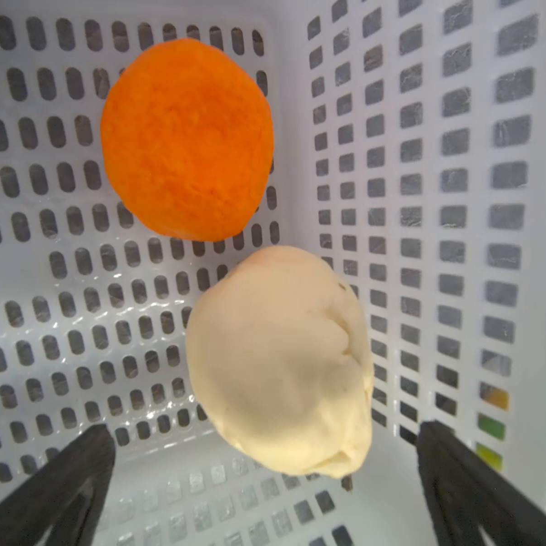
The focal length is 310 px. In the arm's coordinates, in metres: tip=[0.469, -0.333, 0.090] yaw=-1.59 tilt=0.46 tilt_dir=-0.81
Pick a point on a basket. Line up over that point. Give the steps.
Basket: at (432, 189)
Spot straight below the gripper: (256, 446)
Error right in the picture: about 0.054 m
Error up in the picture: about 0.073 m
Picture right, in the arm's axes = (cos(yaw), sin(yaw)) = (cos(-1.59), sin(-1.59)) = (-0.019, -1.000)
Picture up, in the arm's axes = (-sin(yaw), cos(yaw)) = (1.000, -0.019)
Move = error right * picture right + error up * picture up = 0.054 * (-0.019, -1.000) + 0.073 * (1.000, -0.019) = (0.072, -0.055) m
New position = tip + move = (0.469, -0.333) + (0.072, -0.055) = (0.541, -0.388) m
Distance to move = sqrt(0.072^2 + (-0.055)^2) = 0.091 m
Lined up before moving (within 0.02 m)? 0.091 >= 0.02, so no
